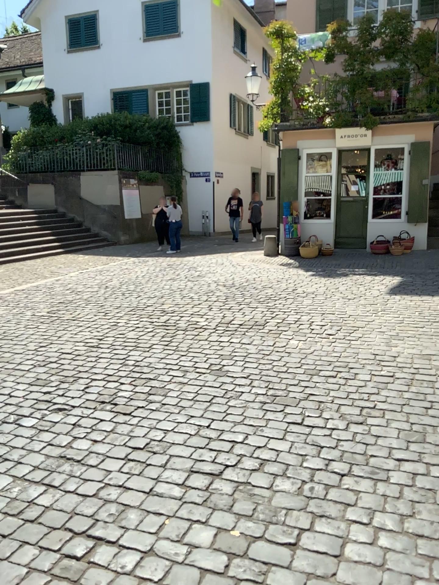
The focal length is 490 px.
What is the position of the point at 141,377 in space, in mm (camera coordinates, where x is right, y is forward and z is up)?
(-689, 4254, -756)

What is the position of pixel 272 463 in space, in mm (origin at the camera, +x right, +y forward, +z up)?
(295, 2770, -988)

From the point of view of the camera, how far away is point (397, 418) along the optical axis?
3256 mm

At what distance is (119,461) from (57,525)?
58 cm

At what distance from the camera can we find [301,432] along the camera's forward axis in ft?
10.2

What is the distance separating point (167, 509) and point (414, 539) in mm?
1161

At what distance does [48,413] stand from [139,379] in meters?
0.86

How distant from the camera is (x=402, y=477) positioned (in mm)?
2600

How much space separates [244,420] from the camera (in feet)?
10.9

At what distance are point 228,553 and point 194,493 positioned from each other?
459 mm

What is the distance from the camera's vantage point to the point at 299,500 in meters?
2.45

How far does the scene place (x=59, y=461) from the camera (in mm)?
2912

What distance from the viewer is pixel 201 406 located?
3.60 meters

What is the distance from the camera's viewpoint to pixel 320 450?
2.89 meters

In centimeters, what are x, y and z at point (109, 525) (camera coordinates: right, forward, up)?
(-53, 233, -113)

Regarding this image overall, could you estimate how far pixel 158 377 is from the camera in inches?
167
